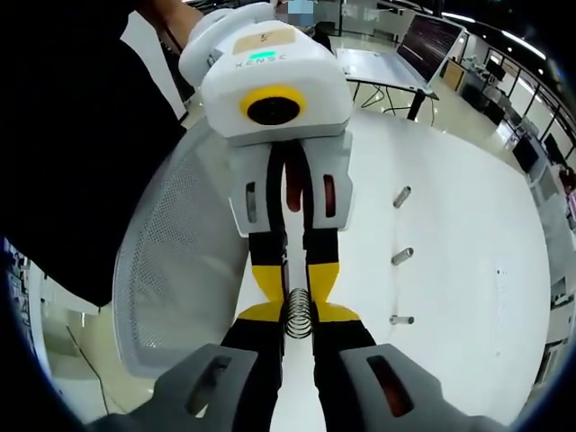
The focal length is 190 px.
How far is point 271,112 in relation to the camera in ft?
0.237

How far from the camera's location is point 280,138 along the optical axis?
0.360 ft

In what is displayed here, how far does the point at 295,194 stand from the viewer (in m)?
0.147

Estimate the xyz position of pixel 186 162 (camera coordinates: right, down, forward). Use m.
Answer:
(-0.168, -0.089, 0.250)

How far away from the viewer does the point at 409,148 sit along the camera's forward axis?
0.418m

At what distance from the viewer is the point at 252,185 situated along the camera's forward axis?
122mm

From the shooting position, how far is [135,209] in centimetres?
18.2

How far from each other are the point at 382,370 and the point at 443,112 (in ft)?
10.925

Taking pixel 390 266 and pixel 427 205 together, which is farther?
pixel 427 205

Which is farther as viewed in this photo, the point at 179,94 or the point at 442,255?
the point at 179,94

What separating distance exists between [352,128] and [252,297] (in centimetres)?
46.4

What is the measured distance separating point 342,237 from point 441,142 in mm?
490

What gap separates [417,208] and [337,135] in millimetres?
323

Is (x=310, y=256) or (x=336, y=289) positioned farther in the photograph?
(x=336, y=289)

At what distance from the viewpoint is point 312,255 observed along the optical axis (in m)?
0.120

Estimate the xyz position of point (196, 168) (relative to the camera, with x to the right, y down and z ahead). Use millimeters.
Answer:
(-162, -84, 275)

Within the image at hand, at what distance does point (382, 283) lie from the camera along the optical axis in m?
0.278

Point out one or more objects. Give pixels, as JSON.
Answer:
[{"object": "white counter", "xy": [469, 235]}, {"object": "spring", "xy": [301, 319]}]
